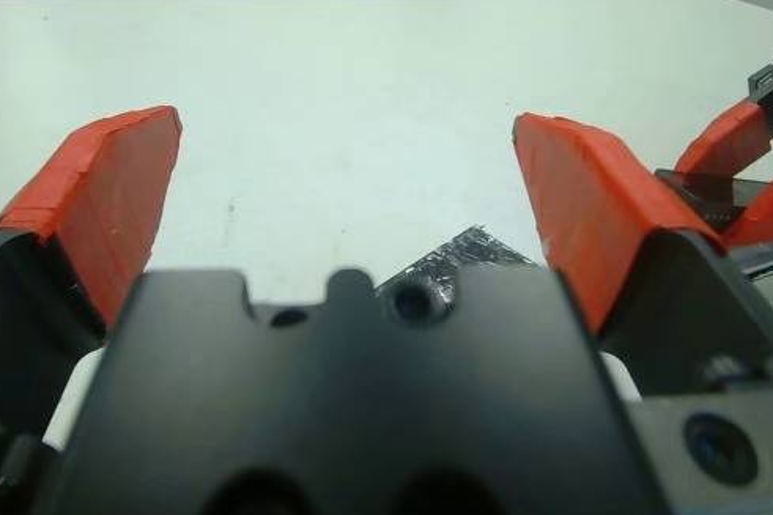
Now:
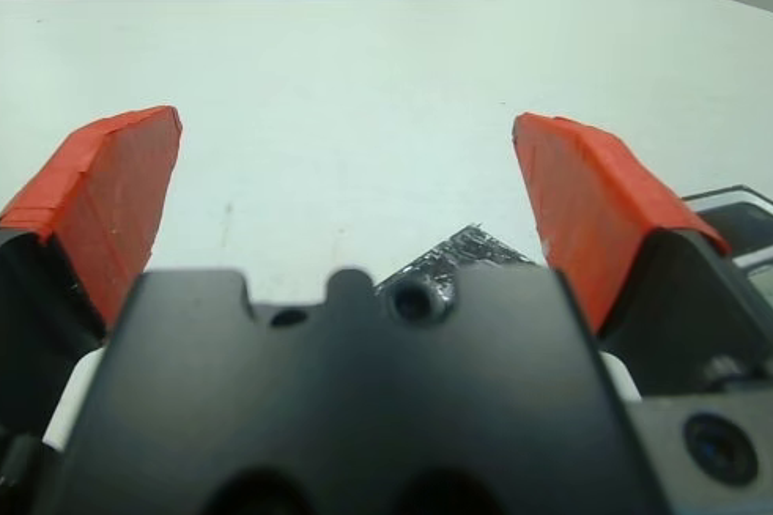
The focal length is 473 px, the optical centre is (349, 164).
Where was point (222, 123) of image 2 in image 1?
[225, 122]
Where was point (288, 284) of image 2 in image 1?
[290, 283]
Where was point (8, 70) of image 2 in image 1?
[12, 67]
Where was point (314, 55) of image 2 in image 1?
[317, 54]
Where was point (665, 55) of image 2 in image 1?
[671, 56]
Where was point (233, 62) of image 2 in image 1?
[237, 60]
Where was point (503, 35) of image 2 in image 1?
[508, 35]
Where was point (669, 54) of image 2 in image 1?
[676, 54]
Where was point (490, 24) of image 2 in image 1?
[495, 23]
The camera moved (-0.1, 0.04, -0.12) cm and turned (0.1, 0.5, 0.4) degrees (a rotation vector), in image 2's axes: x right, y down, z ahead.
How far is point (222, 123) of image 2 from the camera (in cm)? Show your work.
Same point in image 1: (225, 122)
Lens distortion: small
With the camera's turn undone = (225, 122) rotated by (-0.1, -0.5, -0.4) degrees = (220, 124)
Parallax in x = 220 − 222 = -2 px, too small to triangulate
Estimated depth ≈ 30.8 cm
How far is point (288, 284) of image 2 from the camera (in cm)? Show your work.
Same point in image 1: (290, 283)
Lens distortion: small
With the camera's turn undone = (290, 283) rotated by (-0.1, -0.5, -0.4) degrees = (287, 284)
Parallax in x = 287 − 288 = -1 px, too small to triangulate
Estimated depth ≈ 19.7 cm
